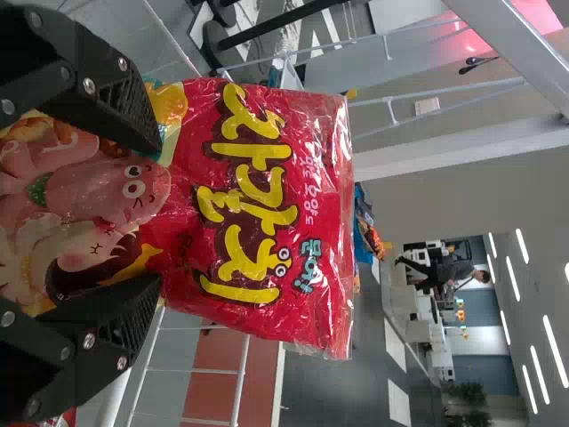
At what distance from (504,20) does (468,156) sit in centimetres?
8.8

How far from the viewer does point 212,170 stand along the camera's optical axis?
174 mm

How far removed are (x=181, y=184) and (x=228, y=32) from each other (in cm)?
255.1

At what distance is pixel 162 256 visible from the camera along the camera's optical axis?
0.523 feet

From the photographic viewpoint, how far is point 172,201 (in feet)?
0.519

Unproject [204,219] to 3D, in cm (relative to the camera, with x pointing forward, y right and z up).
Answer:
(16.0, -3.8, -0.4)

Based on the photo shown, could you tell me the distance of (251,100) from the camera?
19.7 centimetres

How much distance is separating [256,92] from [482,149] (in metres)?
0.147

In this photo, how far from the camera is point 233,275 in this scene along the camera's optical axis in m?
0.161

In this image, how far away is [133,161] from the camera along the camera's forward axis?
0.526ft

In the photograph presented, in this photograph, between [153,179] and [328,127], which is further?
[328,127]

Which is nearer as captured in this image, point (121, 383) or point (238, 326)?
point (238, 326)

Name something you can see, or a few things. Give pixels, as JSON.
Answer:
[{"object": "red bag", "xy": [258, 205]}]

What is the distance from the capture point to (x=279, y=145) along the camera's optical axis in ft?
0.628

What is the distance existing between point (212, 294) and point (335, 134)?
0.132 meters

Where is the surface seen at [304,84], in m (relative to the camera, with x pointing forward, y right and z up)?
(2.448, 0.112, 0.893)

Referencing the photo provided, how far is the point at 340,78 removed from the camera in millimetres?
2256
